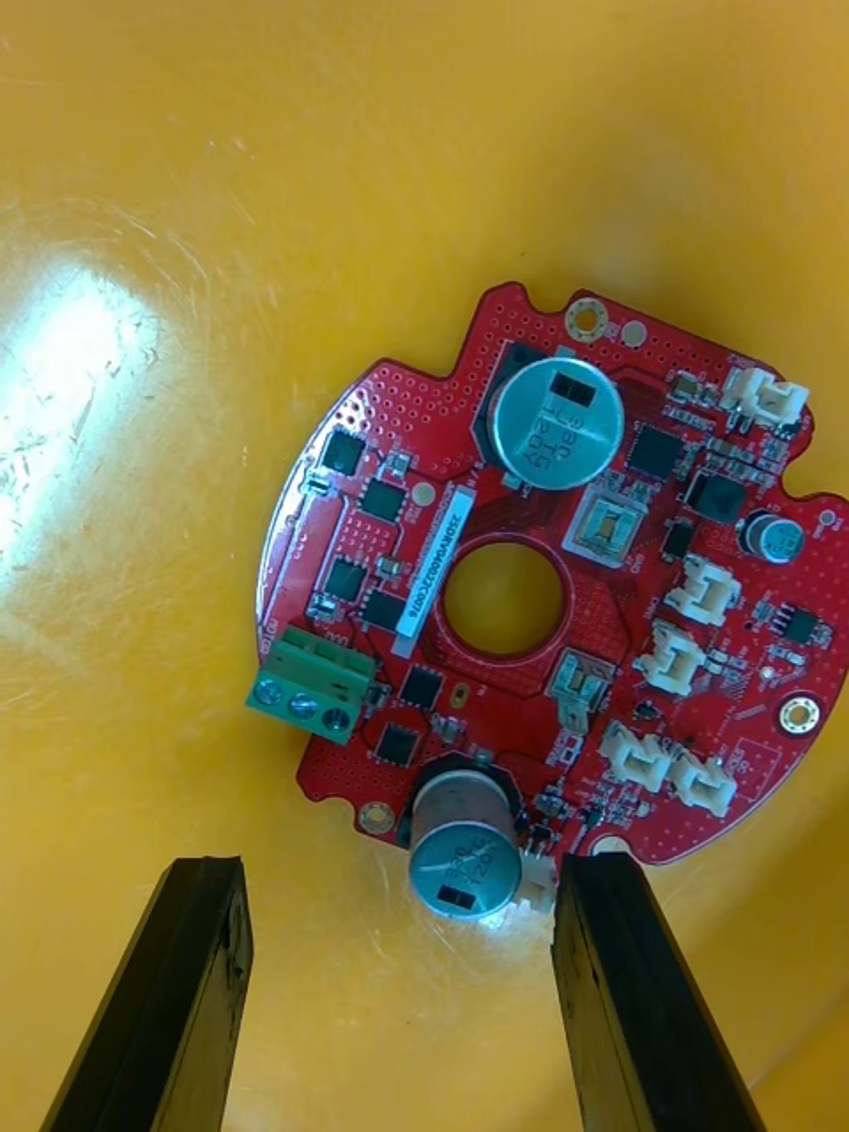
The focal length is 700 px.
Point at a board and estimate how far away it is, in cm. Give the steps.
Pixel: (391, 533)
Endpoints: (354, 818), (766, 366)
Span in the image = sqrt((766 - 354)^2 + (818 - 366)^2) = 612 px
Real span: about 9.1 cm
Depth = focal length * real span / span in the image = 700 * 9.1 / 612 = 10.4 cm
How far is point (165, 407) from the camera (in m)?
0.10
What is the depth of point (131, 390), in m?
0.10
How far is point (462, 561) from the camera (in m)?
0.10
